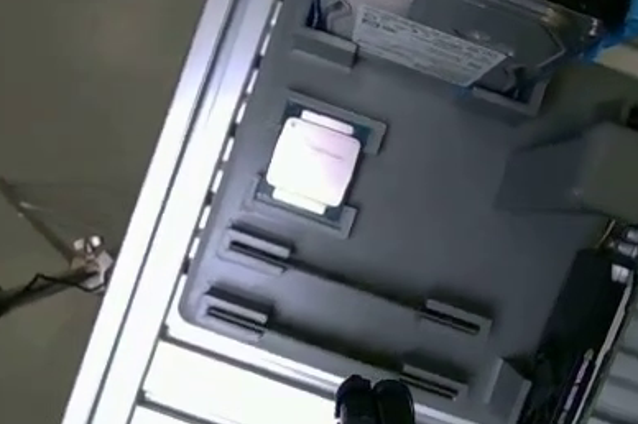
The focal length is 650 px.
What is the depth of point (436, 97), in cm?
34.8
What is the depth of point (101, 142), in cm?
121.6
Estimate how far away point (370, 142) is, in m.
0.340
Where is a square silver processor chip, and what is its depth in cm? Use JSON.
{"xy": [318, 148], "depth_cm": 33.6}
